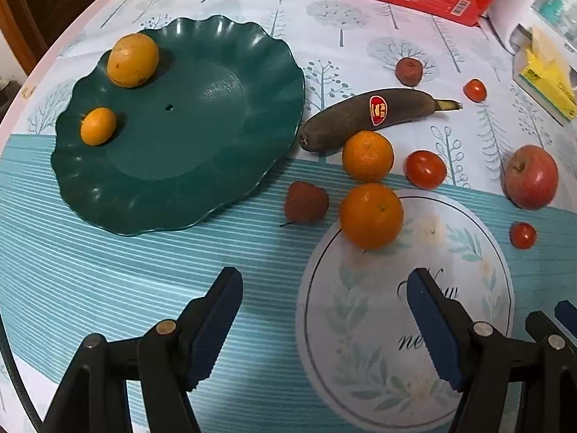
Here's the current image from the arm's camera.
Q: From the camera's view, to reach the red apple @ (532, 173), which way must the orange @ (371, 211) travel horizontally? Return JSON.
A: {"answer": "right"}
Q: Compared with the red apple, which side is the green leaf-shaped plate @ (199, 136) on in the image, left or right? Return JSON.
A: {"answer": "left"}
Q: As the image shows it, is the tomato @ (424, 169) left or right of the red apple? Return JSON.
A: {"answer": "left"}
Q: Is the orange @ (371, 211) less wide than 9 cm? Return JSON.
A: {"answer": true}
Q: Is the green leaf-shaped plate @ (199, 136) down or up from the orange @ (371, 211), going by the image? Return JSON.
A: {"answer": "up"}
